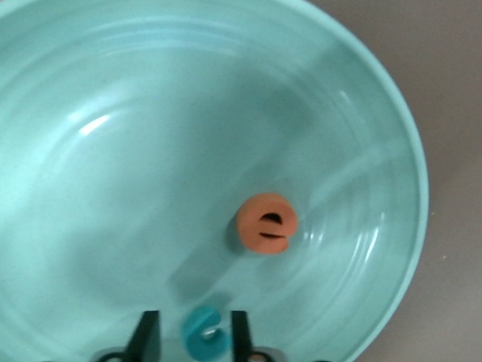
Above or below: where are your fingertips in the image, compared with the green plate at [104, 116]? below
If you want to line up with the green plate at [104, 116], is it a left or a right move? left
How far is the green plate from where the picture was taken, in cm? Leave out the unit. 12.5
